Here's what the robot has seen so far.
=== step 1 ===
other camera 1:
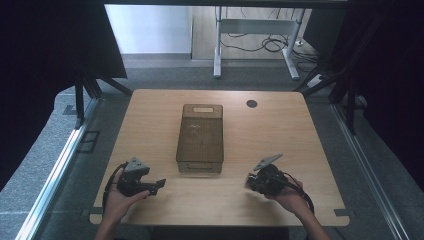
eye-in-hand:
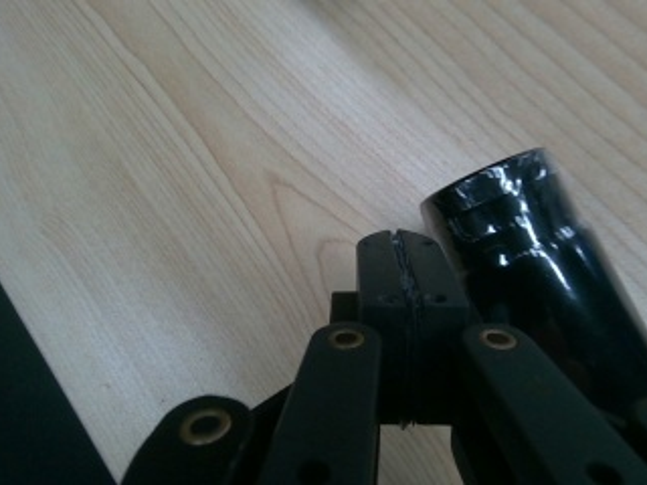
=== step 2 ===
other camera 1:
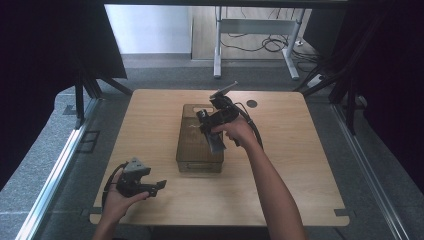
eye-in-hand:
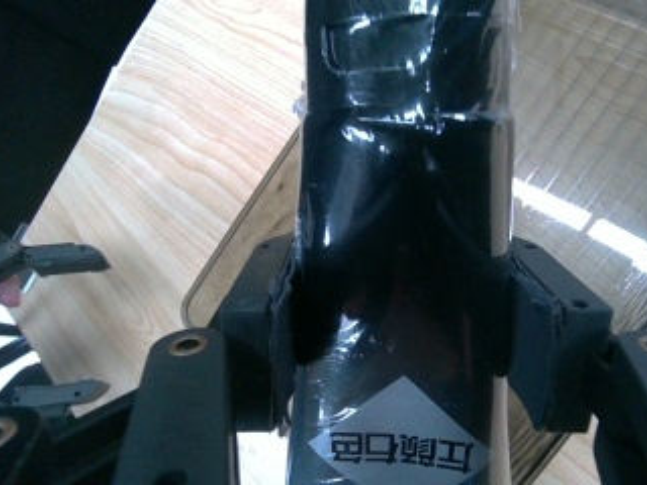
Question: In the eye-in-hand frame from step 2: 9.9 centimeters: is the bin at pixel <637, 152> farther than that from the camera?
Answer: yep

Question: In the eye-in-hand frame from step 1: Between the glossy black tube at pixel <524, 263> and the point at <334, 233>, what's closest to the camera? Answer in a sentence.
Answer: The glossy black tube at pixel <524, 263> sits closer.

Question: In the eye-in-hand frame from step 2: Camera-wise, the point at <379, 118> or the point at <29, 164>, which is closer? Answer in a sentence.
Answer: The point at <379, 118> sits closer.

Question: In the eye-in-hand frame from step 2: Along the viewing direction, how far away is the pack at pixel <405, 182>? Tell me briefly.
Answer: Close to 7.4 centimeters.

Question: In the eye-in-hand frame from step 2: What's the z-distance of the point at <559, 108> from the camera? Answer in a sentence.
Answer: I'd estimate 21.5 centimeters.

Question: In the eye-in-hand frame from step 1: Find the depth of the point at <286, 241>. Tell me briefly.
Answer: Estimated at 15.1 centimeters.

